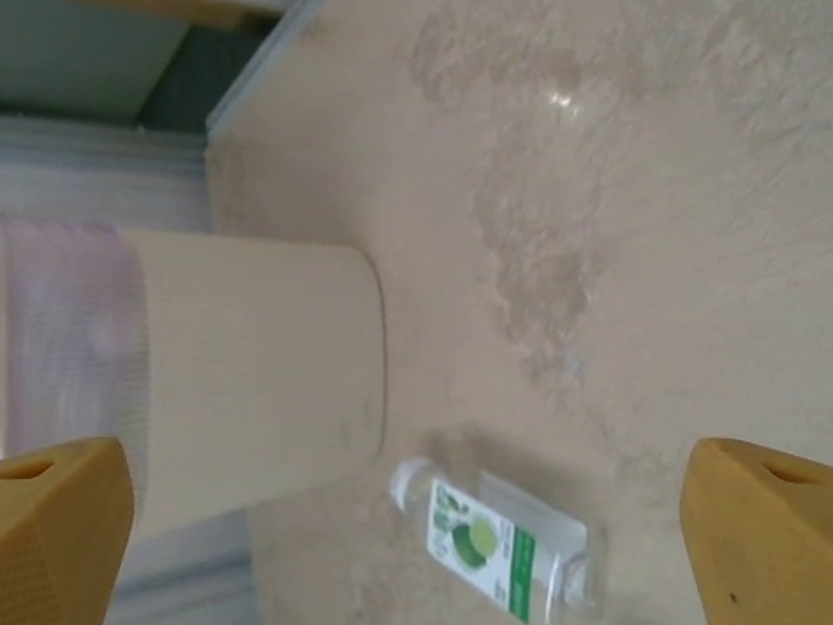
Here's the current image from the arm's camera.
Are the fingers to the right of the label? Write 1 for yes and 0 for no.
=> 0
is the bottle sitting to the right of the fingers? Write 1 for yes and 0 for no.
=> 1
do the fingertips overshoot the bottle when the gripper goes 90 mm forward? Write 1 for yes and 0 for no.
=> 0
